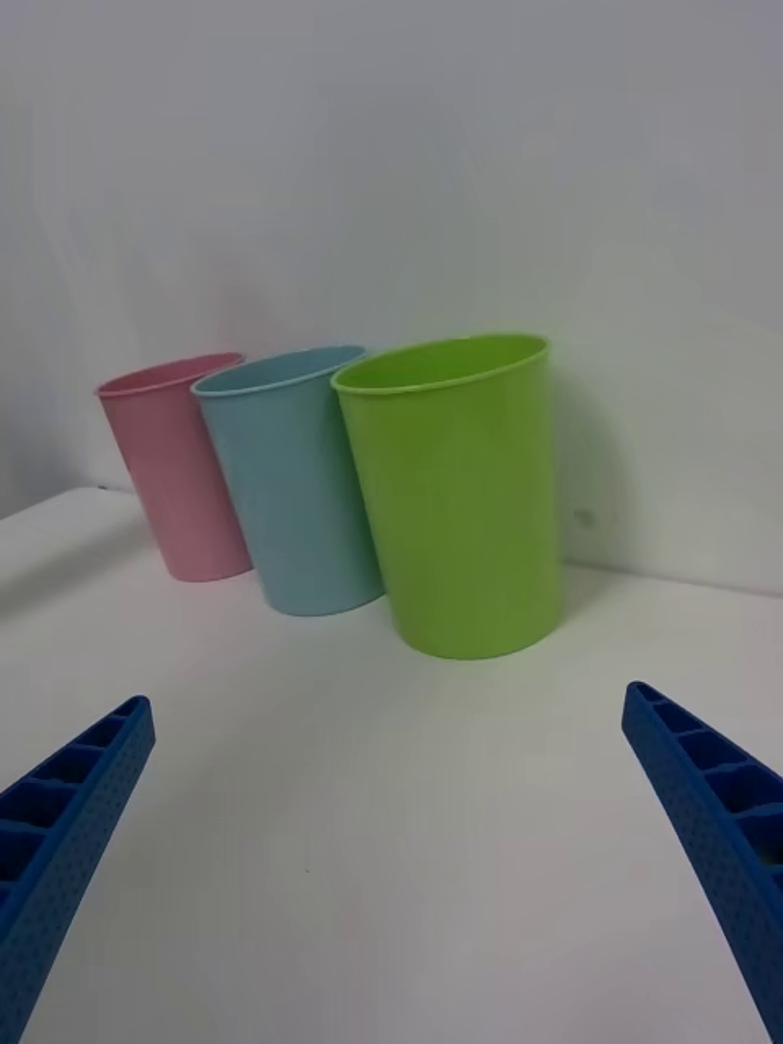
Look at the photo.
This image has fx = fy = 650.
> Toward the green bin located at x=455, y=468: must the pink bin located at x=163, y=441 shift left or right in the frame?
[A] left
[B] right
B
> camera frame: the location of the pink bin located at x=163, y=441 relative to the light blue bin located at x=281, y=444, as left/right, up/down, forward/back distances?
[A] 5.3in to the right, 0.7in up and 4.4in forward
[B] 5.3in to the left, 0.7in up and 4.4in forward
B
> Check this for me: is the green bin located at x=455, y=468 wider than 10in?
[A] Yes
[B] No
B
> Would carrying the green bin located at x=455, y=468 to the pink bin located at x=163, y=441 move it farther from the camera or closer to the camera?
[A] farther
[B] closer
A
